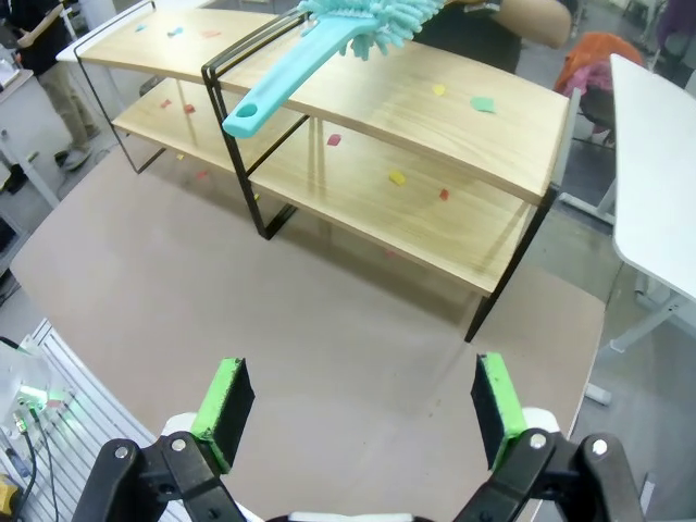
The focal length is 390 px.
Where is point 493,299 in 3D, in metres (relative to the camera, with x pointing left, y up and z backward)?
(-0.183, -0.039, -0.470)

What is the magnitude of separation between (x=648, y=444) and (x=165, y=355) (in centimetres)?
179.1

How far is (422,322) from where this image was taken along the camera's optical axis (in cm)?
62.5

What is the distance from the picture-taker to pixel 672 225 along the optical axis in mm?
708

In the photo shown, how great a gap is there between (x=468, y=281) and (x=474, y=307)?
0.562 ft

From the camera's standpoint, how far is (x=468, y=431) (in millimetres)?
530

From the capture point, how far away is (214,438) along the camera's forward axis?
97 millimetres

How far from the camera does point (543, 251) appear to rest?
1656mm

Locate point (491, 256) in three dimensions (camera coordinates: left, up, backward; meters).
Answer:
(-0.190, 0.016, -0.496)

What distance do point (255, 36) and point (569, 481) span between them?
0.56m

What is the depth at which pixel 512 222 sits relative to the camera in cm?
52.2

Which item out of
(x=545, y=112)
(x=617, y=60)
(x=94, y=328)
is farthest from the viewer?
(x=617, y=60)

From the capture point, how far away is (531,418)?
0.10 metres

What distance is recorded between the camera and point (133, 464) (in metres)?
0.08

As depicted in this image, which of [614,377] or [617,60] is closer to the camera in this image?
[617,60]

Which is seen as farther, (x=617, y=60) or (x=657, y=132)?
(x=617, y=60)

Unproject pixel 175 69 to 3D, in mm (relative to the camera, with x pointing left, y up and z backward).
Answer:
(236, 274, -456)

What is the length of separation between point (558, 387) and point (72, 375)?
98.5 cm

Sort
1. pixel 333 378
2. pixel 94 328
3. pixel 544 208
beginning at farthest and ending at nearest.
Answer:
pixel 94 328 > pixel 333 378 > pixel 544 208

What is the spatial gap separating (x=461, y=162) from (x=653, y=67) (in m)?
3.73

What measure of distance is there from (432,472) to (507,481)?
50.0cm

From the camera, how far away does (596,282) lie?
155.9cm

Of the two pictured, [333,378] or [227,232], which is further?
[227,232]
